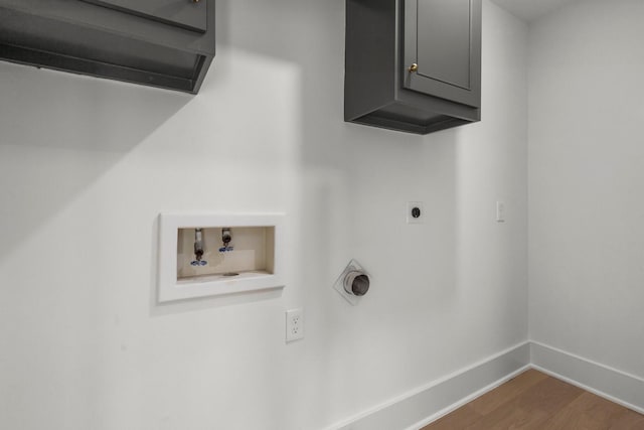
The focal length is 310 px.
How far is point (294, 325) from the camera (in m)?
1.14
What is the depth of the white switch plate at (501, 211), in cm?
188.9
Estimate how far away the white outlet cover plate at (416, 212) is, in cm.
148.3
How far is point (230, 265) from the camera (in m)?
0.96
